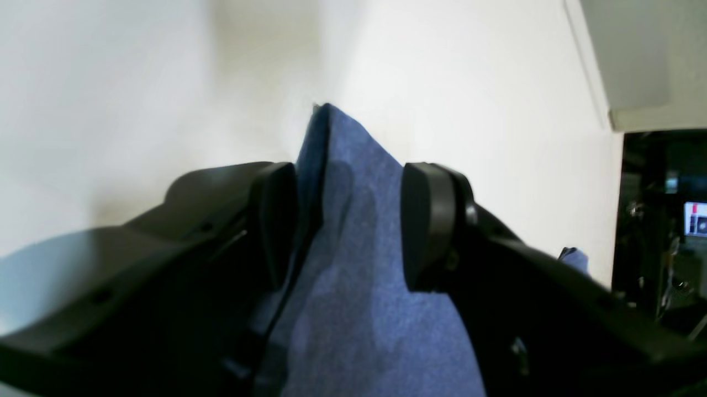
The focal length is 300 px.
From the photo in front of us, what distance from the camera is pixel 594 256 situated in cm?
43.8

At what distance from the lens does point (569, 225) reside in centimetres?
35.9
